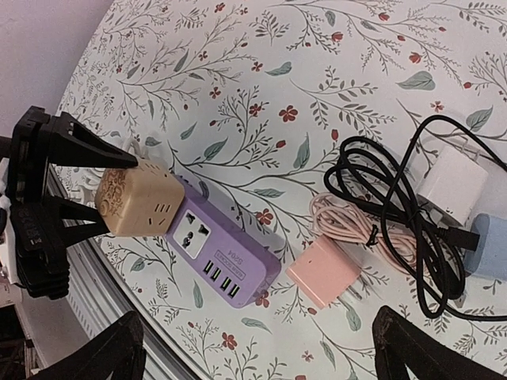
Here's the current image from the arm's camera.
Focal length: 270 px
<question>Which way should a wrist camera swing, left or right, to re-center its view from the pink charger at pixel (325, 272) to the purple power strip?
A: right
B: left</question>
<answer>B: left</answer>
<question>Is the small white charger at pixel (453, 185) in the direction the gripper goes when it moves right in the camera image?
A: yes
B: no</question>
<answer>A: yes</answer>
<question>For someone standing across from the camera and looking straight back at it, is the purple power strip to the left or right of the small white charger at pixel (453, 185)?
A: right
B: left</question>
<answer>A: right</answer>
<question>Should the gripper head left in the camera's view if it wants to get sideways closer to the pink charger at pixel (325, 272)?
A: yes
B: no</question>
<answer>B: no</answer>
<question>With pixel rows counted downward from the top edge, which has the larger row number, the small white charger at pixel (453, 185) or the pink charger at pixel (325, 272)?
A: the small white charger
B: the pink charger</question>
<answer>B: the pink charger</answer>
